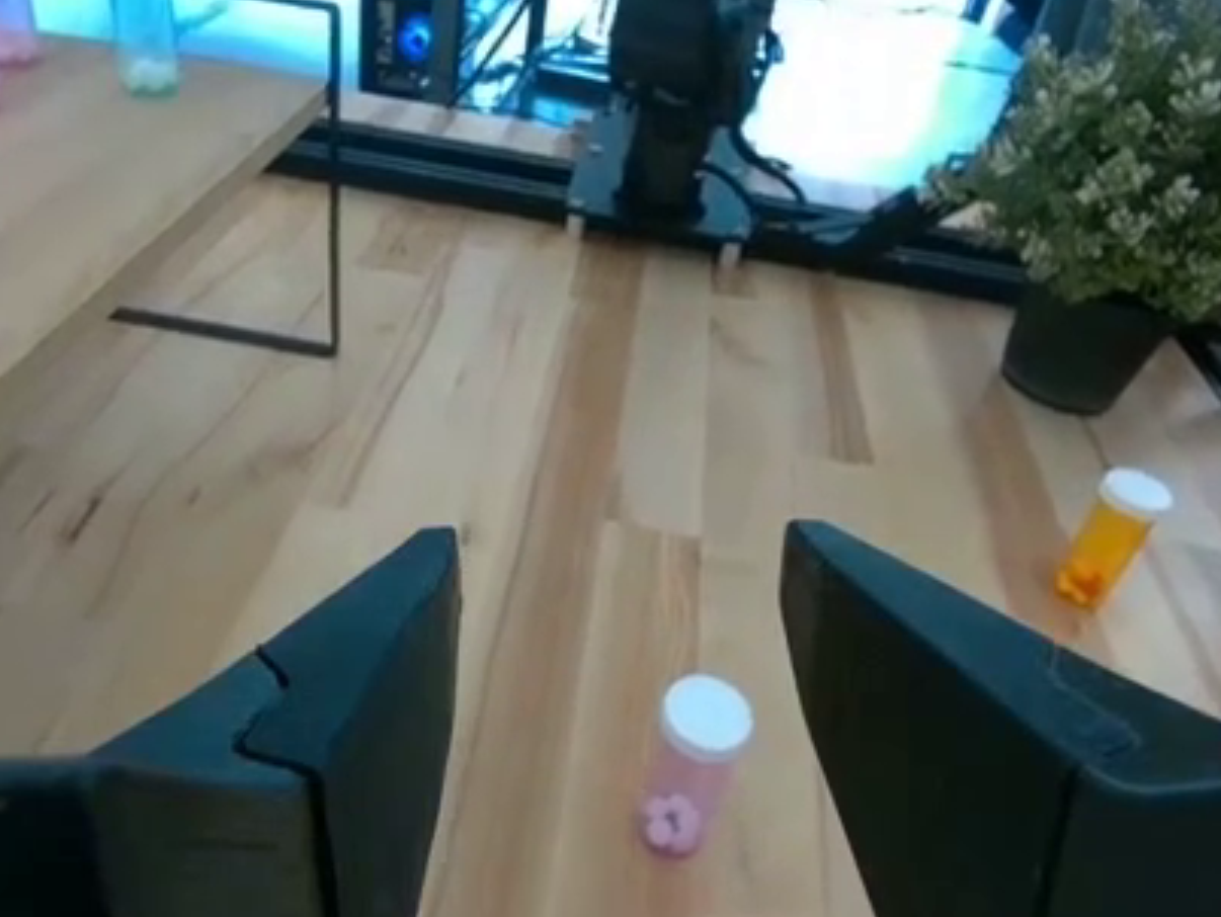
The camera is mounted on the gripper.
> Guess how far the small pink bottle near (706,709) is from the lens. Answer in inches. Round it. Digits only.
11
> Guess how far the orange bottle near (1131,505) is from the lens. Answer in inches. Round it. Digits only.
16
